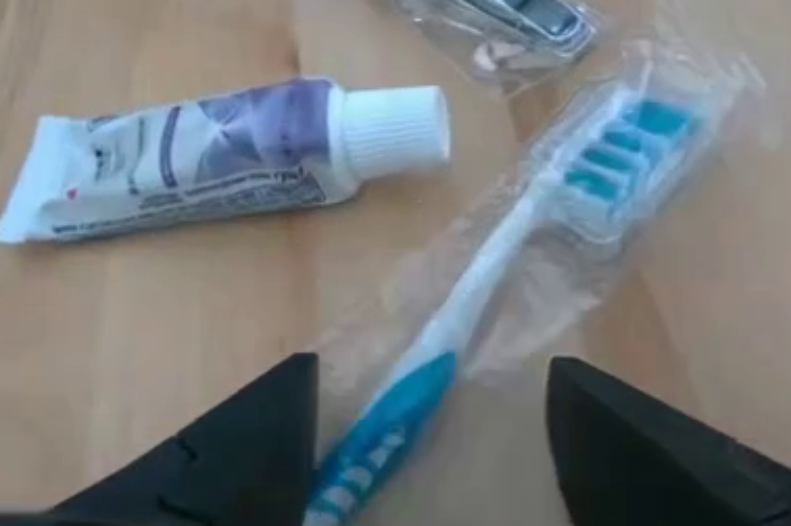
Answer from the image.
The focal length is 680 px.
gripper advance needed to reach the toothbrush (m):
0.022
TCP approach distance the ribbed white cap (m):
0.033
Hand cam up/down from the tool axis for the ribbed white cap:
up
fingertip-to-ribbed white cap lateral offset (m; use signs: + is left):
0.008
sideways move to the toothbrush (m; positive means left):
-0.029
